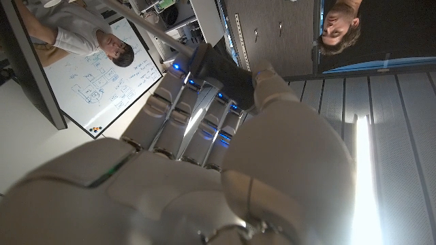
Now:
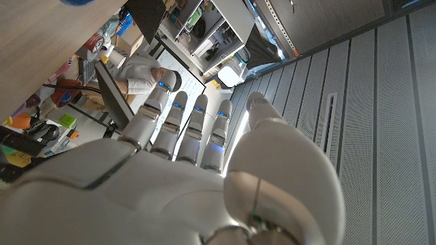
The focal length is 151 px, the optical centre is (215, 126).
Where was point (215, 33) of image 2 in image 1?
[185, 26]
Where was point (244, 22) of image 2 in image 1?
[214, 29]
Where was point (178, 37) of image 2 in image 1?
[144, 12]
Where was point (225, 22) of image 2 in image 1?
[196, 21]
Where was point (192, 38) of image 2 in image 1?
[160, 21]
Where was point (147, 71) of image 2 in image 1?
[91, 30]
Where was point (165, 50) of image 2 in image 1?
[125, 19]
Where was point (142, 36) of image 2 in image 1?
out of view
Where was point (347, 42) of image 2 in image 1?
[286, 83]
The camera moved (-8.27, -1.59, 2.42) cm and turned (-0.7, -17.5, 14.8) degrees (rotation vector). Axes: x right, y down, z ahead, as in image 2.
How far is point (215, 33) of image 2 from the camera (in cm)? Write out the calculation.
In image 1: (185, 26)
Lens distortion: small, but non-square pixels can throw off triangulation
Depth ≈ 197.4 cm
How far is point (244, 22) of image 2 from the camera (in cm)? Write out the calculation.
In image 1: (214, 29)
Lens distortion: small, but non-square pixels can throw off triangulation
Depth ≈ 179.5 cm
